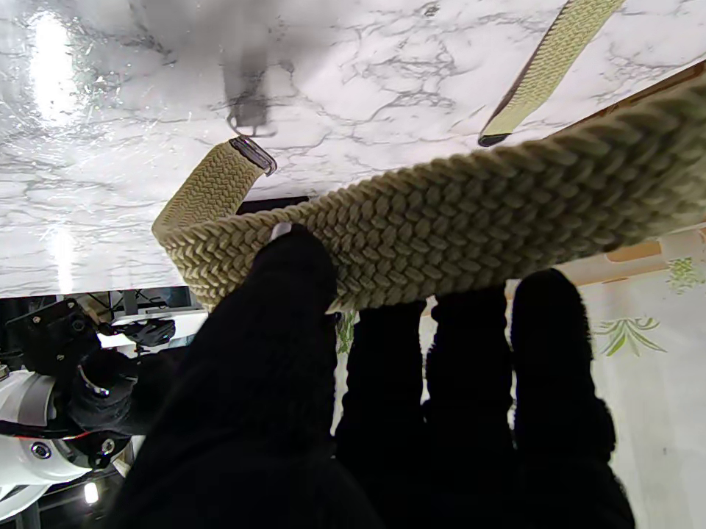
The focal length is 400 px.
The depth of the point at (x=233, y=246) is 141 millimeters.
From the camera's viewpoint, the closer of the point at (x=83, y=229) and the point at (x=401, y=131) is the point at (x=401, y=131).
The distance between the lens and the point at (x=149, y=112) is 312 millimeters.
Between the point at (x=587, y=24) and the point at (x=533, y=250), the lens is nearest to the point at (x=533, y=250).
The point at (x=493, y=163) lies at roughly 100 millimeters from the camera.
